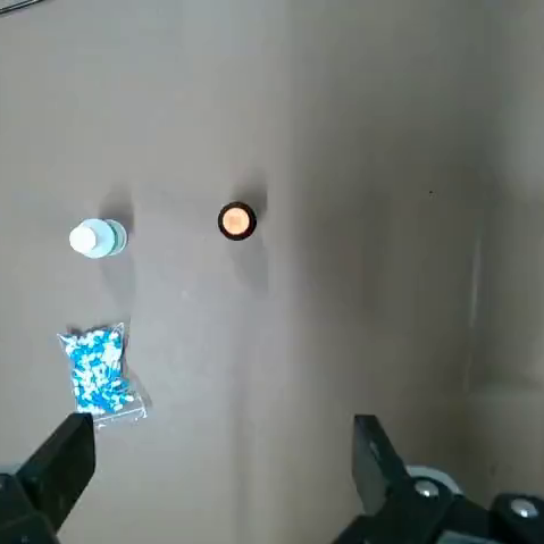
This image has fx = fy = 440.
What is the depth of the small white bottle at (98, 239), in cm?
49.6
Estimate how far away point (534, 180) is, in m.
0.568
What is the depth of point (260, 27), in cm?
54.7
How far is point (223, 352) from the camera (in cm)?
59.4
